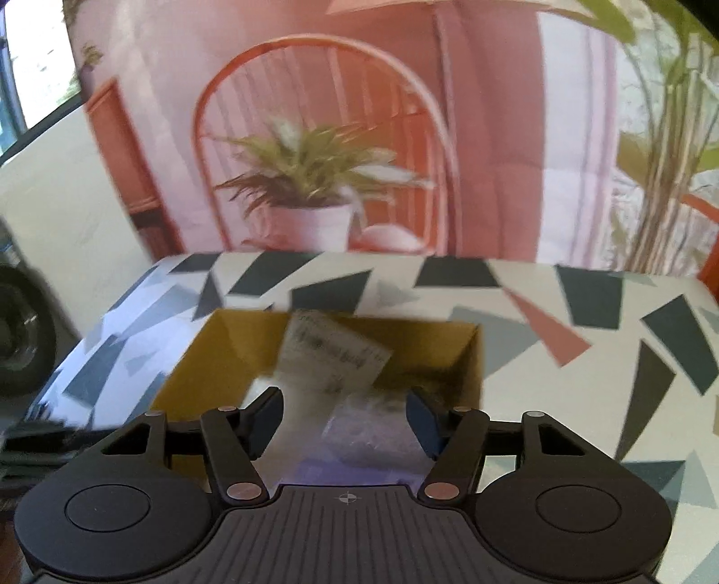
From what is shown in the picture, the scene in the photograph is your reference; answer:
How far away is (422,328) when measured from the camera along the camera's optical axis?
0.211 metres

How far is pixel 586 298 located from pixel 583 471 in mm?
367

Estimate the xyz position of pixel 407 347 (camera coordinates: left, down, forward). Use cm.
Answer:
(-4.3, 2.3, 22.3)

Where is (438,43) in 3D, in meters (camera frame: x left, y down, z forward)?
(-0.099, -0.284, 0.256)

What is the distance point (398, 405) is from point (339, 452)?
55 millimetres

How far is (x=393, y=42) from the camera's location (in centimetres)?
27.1

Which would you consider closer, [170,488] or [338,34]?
[170,488]

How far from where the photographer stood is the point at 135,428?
0.074 meters

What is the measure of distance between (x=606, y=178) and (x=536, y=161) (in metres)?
0.094

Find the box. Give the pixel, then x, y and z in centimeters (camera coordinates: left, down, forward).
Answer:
(198, 355), at (11.4, 3.2, 24.6)

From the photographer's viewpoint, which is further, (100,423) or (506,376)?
(100,423)

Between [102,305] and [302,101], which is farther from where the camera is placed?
[102,305]

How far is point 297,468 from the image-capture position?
22.0 cm

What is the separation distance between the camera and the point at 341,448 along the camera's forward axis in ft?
0.739

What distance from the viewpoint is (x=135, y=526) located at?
0.041 meters

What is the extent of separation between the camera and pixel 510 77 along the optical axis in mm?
253

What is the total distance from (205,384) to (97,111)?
668 mm

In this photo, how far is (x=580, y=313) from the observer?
312mm
